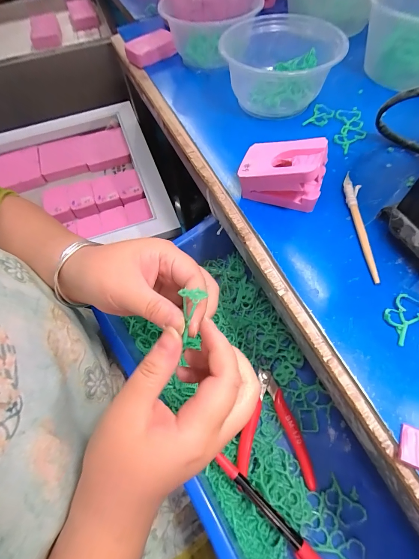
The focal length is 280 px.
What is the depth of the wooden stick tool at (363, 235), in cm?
25.0
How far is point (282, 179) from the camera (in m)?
0.23
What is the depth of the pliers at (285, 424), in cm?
28.9
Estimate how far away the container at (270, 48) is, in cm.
32.5
